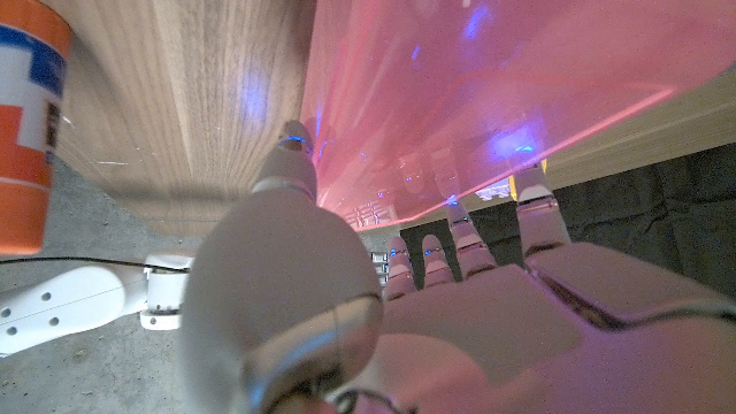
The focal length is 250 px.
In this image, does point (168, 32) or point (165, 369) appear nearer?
point (168, 32)

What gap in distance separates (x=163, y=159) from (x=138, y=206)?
0.236m

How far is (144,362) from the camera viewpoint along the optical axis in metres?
0.643

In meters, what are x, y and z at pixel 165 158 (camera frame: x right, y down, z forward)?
(-0.213, -0.059, 0.265)

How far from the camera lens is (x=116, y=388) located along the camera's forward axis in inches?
24.00

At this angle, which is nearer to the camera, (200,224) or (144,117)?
(144,117)

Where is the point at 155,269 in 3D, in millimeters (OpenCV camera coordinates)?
(-253, 54, 303)

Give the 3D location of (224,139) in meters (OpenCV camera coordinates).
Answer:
(-0.136, -0.069, 0.240)

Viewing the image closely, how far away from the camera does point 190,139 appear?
23.5 cm

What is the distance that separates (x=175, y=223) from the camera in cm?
57.5

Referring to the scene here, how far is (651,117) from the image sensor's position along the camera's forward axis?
0.261 m

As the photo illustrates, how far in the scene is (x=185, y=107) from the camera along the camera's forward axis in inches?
7.49

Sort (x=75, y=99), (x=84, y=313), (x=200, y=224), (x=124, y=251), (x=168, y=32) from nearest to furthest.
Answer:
(x=168, y=32) < (x=75, y=99) < (x=84, y=313) < (x=200, y=224) < (x=124, y=251)

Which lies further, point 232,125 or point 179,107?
point 232,125

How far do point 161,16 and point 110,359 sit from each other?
816 mm

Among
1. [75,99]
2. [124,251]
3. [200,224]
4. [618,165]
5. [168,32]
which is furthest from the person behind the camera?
[124,251]

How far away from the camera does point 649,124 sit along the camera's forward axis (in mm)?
276

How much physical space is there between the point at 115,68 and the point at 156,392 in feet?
2.608

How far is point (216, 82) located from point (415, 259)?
955 mm

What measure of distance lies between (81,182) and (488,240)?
109.3 centimetres

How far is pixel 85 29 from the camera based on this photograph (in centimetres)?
12.8

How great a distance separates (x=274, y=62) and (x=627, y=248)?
0.677 m

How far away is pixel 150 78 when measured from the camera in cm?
16.2
